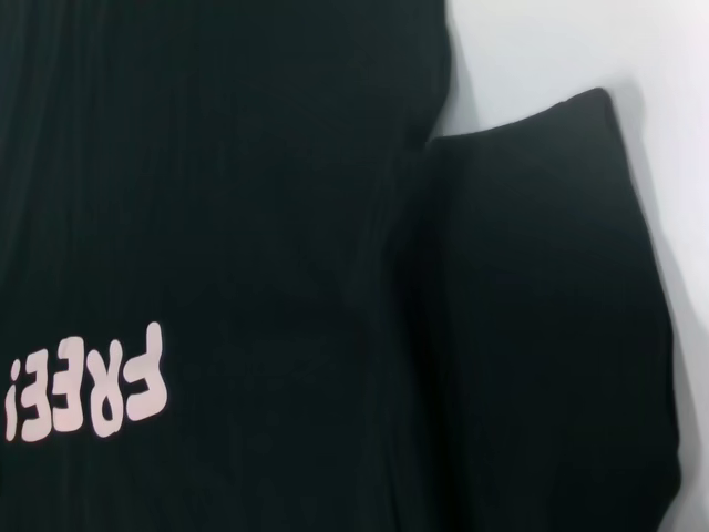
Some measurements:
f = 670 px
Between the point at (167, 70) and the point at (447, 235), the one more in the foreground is the point at (447, 235).
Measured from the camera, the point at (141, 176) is 15 inches away.
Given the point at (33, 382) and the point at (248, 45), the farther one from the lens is the point at (33, 382).
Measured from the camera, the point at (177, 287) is 13 inches away.
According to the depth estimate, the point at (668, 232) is 8 inches from the camera.
